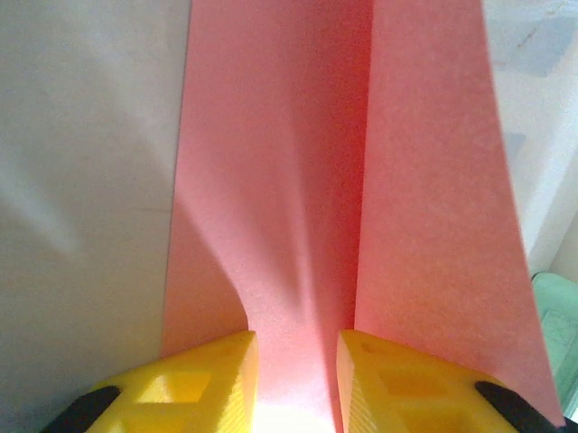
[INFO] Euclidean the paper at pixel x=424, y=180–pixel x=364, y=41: 35 millimeters.
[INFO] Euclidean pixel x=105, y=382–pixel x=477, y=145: 87 millimeters.
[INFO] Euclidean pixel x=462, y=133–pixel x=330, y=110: 29 millimeters.
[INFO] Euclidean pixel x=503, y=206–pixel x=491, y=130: 16 millimeters.
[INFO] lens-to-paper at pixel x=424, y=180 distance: 81 millimeters.
